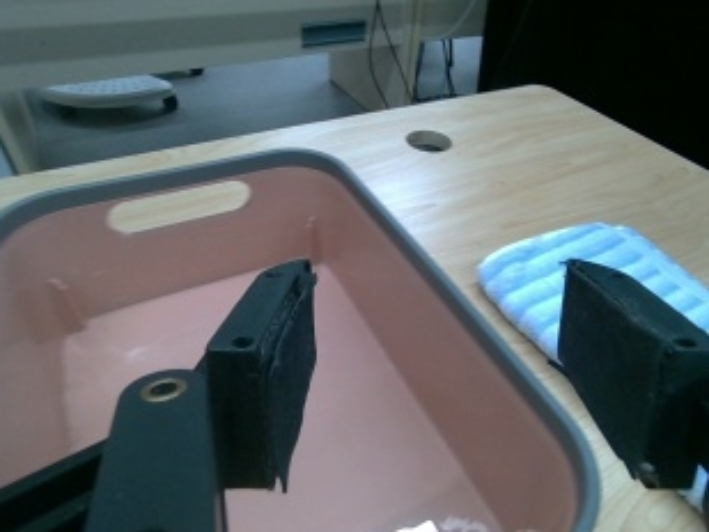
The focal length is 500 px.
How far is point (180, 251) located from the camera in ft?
1.073

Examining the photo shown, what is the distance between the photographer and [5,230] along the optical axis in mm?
262

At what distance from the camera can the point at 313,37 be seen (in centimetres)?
144.9

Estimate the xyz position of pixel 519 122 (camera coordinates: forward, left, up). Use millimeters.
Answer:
(573, -194, 168)

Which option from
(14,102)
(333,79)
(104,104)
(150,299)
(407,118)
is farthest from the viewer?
(333,79)

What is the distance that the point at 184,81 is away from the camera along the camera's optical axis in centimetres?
202.8

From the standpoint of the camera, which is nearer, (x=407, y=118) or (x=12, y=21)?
(x=407, y=118)

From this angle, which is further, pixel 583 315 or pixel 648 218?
pixel 648 218

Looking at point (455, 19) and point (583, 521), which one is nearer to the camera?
point (583, 521)

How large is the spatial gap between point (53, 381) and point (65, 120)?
177.4 centimetres

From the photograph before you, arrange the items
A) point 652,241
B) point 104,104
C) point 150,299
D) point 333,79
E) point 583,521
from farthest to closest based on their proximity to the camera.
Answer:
point 333,79 > point 104,104 > point 652,241 > point 150,299 > point 583,521

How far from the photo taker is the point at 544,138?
54.5cm

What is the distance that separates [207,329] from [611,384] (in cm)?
27.6

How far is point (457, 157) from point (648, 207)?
187 mm

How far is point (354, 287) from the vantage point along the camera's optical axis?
330mm

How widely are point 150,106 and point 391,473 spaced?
190.1 cm

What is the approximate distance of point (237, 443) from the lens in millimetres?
73

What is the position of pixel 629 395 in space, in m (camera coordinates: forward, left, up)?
(0.075, -0.043, -0.020)

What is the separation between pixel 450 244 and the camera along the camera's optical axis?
396 mm

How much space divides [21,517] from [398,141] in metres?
0.501

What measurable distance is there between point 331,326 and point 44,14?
4.045 ft

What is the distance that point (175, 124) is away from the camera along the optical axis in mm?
1755

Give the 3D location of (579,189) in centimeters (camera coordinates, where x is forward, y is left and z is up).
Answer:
(46.7, -21.7, 7.4)
